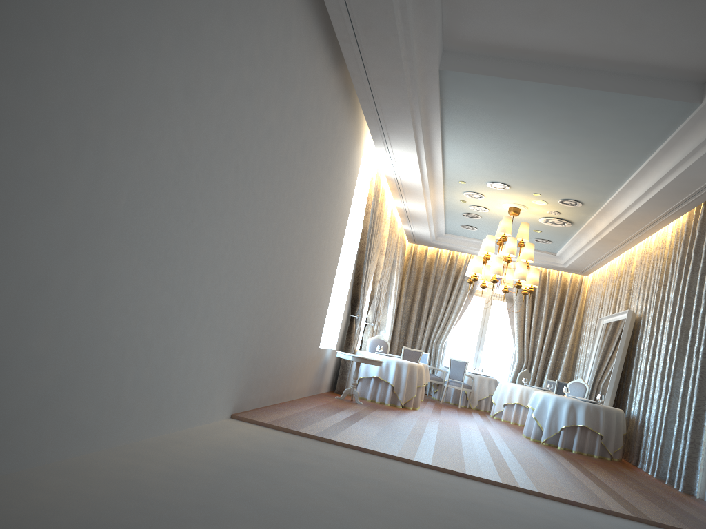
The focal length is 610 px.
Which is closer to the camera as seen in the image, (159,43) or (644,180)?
(159,43)

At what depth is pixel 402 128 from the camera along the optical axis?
28.5 ft

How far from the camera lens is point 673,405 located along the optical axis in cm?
886

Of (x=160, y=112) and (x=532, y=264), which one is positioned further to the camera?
(x=532, y=264)

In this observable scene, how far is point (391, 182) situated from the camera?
1158 centimetres

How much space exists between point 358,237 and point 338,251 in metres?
1.67

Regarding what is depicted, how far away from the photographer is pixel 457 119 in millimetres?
8601

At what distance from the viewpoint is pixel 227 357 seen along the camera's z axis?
575 centimetres

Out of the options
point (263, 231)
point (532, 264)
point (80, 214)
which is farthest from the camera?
point (532, 264)

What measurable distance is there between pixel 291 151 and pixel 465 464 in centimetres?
371

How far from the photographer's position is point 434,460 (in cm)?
609

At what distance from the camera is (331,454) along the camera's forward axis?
540 cm

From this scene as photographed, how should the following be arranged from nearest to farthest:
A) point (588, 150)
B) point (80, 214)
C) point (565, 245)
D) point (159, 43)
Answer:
point (80, 214)
point (159, 43)
point (588, 150)
point (565, 245)

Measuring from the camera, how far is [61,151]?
2.99 m

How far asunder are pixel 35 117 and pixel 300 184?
4255 millimetres

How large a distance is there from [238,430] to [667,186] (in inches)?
268

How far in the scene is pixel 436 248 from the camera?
17.4 m

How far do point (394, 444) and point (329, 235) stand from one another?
337 cm

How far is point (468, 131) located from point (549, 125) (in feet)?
4.14

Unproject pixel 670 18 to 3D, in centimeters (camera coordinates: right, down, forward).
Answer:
(298, -231, 574)

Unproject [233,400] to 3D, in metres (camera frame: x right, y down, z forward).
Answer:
(-1.20, 1.37, 6.13)

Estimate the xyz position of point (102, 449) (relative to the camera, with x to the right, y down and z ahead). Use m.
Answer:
(-1.59, 1.18, 3.88)
